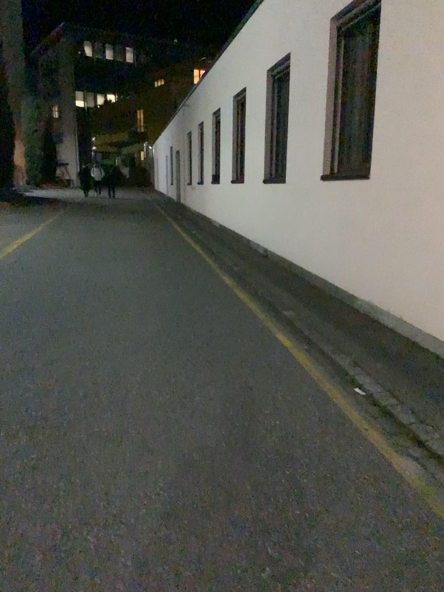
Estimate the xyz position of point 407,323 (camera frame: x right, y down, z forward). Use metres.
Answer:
(1.57, 0.29, 4.18)

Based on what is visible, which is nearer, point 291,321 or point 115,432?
point 115,432

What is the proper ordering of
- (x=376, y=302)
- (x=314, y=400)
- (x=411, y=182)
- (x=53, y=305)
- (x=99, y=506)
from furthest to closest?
1. (x=53, y=305)
2. (x=376, y=302)
3. (x=411, y=182)
4. (x=314, y=400)
5. (x=99, y=506)

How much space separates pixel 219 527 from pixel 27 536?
29.4 inches

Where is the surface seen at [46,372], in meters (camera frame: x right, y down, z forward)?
(-1.21, 0.57, 3.42)

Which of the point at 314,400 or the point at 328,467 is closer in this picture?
the point at 328,467

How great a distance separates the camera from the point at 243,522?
203 cm

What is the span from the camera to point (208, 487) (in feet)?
7.36

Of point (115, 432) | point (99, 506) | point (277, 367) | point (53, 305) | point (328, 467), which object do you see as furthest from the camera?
point (53, 305)

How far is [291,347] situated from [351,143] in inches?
89.1

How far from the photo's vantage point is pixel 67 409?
2.90m

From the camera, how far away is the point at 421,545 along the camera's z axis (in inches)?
76.7

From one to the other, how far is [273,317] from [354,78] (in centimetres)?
253

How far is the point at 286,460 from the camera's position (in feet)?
8.17

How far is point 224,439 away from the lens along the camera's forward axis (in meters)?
2.66

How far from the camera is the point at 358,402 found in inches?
125

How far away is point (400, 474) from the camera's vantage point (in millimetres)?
2414

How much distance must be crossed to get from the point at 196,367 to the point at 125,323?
3.84 ft

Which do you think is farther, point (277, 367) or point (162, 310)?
point (162, 310)

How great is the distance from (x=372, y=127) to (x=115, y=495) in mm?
3871

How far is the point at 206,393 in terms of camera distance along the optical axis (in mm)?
3213

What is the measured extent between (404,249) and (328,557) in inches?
113

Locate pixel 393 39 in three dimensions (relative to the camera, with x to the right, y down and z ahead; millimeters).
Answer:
(1459, -2121, 4188)
